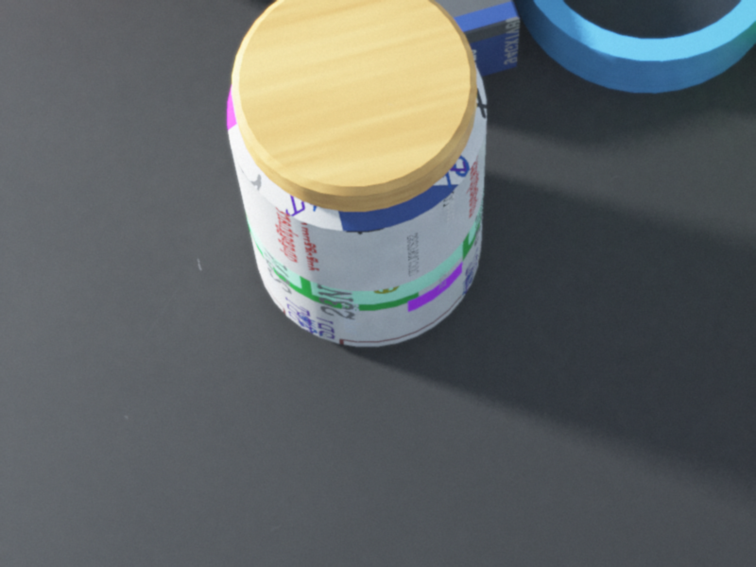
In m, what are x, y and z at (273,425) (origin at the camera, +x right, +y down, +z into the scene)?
(-0.034, 0.046, 0.681)

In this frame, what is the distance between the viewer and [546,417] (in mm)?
680

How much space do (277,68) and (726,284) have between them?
18.7cm

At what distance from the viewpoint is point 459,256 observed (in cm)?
65.0

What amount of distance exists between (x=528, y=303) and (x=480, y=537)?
8.0cm

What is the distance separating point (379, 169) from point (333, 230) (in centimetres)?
2.6

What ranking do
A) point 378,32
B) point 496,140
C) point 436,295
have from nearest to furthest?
point 378,32
point 436,295
point 496,140

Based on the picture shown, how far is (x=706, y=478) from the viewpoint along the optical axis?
671 millimetres

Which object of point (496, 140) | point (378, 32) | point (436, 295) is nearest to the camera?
point (378, 32)

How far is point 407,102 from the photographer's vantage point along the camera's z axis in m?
0.584

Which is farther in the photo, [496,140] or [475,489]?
[496,140]

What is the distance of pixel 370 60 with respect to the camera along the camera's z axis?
58.9cm

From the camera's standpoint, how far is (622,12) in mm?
731

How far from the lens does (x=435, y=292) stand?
2.157 feet

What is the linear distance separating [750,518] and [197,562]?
0.174 m

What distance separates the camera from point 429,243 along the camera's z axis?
61.7cm

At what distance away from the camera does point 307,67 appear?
588 mm

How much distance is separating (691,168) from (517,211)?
6.0 centimetres

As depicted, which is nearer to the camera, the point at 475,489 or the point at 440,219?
the point at 440,219

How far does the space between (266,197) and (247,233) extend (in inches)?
4.33

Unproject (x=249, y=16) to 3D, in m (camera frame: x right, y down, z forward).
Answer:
(-0.044, -0.092, 0.734)

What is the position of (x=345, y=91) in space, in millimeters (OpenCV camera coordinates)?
(-9, -53, 585)

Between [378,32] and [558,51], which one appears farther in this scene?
[558,51]
